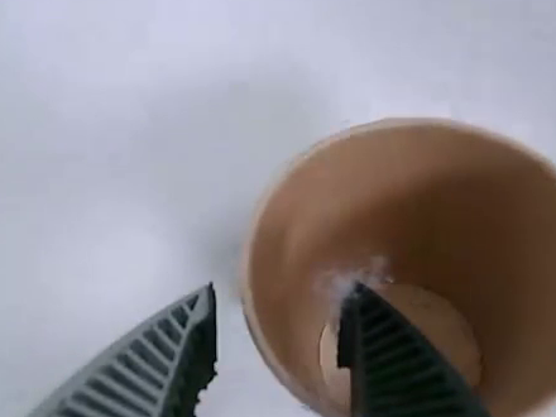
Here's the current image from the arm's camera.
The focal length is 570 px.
Measure the spot at x=257, y=94 to the spot at x=152, y=137, straight line.
(A) 13.0 cm
(B) 22.8 cm
(C) 7.4 cm
(D) 4.2 cm
=> D
Measure the spot at x=159, y=90 to the spot at x=70, y=195, straight line.
(A) 10.7 cm
(B) 5.3 cm
(C) 2.7 cm
(D) 21.4 cm
=> B
Measure the spot at x=235, y=399 to the spot at x=503, y=70, straight line.
(A) 15.2 cm
(B) 9.2 cm
=> A
distance from camera to the spot at x=70, y=195?
(A) 5.5 cm
(B) 21.4 cm
(C) 10.9 cm
(D) 2.8 cm
=> B
What depth would a depth sensor at the camera report for the spot at x=541, y=48?
(A) 11.6 cm
(B) 19.1 cm
=> B
